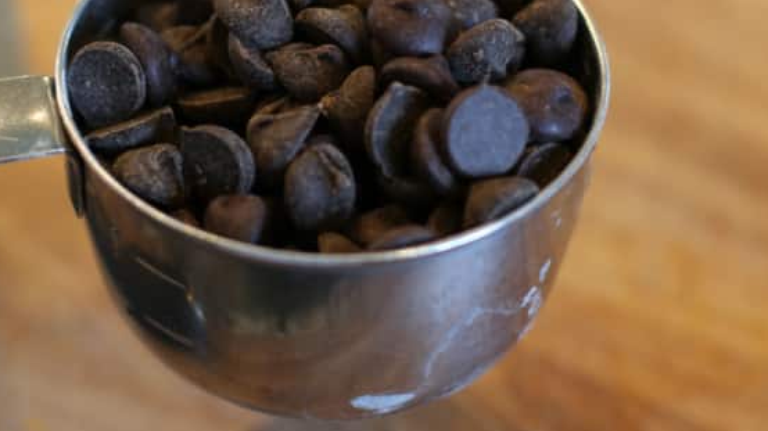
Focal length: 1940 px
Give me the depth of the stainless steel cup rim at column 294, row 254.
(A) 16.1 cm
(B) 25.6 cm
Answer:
(B)
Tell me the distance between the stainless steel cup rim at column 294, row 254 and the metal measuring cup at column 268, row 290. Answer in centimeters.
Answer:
0.8 cm.
